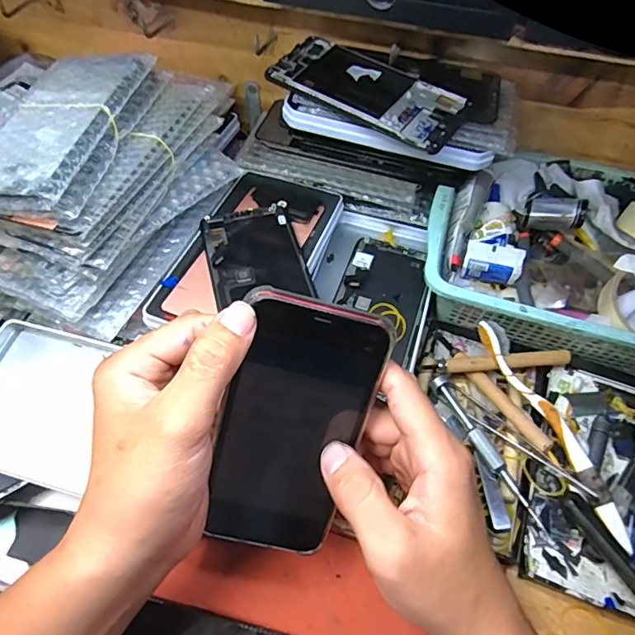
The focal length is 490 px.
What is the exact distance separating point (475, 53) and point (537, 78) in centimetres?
5.5

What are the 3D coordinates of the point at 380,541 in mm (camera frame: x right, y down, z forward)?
(28, 101, 221)

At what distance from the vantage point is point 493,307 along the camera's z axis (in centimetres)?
36.6

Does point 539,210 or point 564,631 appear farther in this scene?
point 539,210

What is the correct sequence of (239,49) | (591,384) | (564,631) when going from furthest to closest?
(239,49)
(591,384)
(564,631)

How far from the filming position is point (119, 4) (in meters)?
0.461

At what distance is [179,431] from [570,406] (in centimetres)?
31.8

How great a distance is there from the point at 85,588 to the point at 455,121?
36.6cm

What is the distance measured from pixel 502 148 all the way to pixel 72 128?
11.97 inches

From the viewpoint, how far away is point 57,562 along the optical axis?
0.214m

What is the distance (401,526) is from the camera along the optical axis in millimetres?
223

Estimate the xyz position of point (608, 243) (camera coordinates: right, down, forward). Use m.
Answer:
(0.260, -0.066, 0.439)

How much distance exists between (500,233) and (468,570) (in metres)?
0.301

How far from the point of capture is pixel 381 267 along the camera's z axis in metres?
0.432

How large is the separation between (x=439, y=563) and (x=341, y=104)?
1.036 feet

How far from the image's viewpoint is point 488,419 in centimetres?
38.7

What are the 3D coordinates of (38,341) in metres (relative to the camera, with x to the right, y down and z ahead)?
(-0.214, 0.018, 0.376)

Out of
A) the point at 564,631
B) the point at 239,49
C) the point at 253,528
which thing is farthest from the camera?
the point at 239,49

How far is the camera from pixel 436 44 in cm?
40.2

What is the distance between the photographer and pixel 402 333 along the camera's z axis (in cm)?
39.7

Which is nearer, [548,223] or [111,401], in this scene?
[111,401]

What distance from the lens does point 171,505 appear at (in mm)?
210

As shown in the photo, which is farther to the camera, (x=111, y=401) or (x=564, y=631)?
(x=564, y=631)
